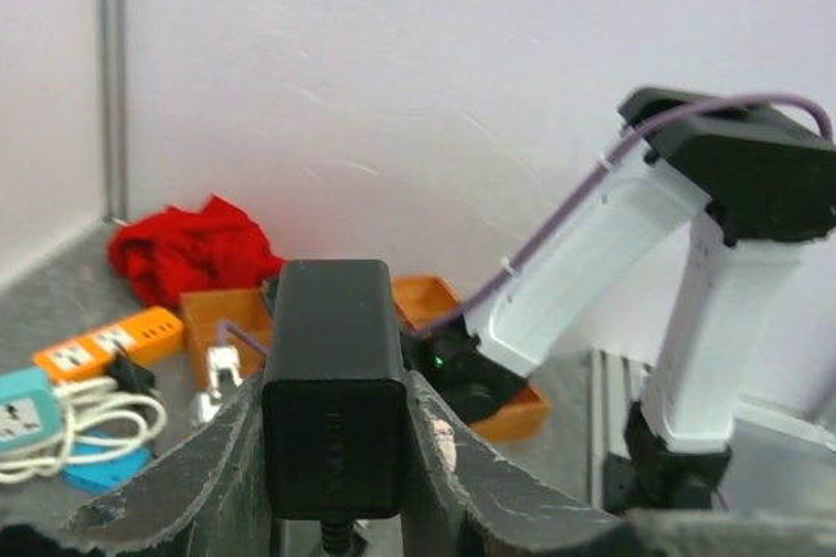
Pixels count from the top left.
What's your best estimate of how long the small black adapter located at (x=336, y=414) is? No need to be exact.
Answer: 2 inches
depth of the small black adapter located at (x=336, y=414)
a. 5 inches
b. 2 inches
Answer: a
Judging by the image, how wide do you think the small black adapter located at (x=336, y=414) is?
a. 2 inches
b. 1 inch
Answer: b
